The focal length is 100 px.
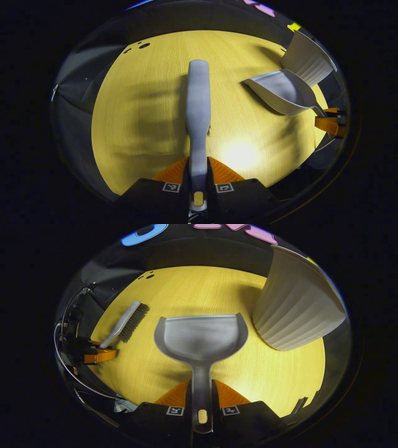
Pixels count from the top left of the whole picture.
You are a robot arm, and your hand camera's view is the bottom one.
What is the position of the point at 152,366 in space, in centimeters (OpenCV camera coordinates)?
(-10.4, 6.8, 19.6)

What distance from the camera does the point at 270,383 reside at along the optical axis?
16.4 centimetres

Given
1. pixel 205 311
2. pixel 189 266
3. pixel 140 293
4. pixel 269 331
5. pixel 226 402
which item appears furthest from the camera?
pixel 189 266

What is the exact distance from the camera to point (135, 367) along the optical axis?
0.637 feet

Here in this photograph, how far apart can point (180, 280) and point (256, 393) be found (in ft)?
1.612

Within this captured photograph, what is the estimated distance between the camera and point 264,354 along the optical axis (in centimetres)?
19.6

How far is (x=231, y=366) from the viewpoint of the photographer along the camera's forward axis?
0.624 feet

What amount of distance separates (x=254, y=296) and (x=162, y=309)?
0.993 feet

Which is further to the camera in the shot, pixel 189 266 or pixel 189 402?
pixel 189 266

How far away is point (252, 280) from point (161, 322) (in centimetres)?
43.2

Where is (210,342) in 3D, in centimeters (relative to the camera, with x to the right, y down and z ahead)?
(1.9, 1.0, 17.9)

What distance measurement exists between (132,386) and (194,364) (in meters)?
0.182

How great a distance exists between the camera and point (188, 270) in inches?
15.18

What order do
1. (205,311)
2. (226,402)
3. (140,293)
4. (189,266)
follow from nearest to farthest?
1. (226,402)
2. (205,311)
3. (140,293)
4. (189,266)

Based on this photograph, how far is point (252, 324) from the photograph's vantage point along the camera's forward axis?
0.231 meters

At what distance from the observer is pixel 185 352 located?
17.5cm

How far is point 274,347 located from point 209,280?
34.0 cm

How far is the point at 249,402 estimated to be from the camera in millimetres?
70

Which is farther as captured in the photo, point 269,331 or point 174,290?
point 174,290

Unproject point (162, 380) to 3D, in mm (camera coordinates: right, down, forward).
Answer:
(-77, 100, 181)

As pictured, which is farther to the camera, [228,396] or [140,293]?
[140,293]

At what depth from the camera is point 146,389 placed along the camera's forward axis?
0.171 m

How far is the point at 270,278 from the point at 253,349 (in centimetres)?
17.6
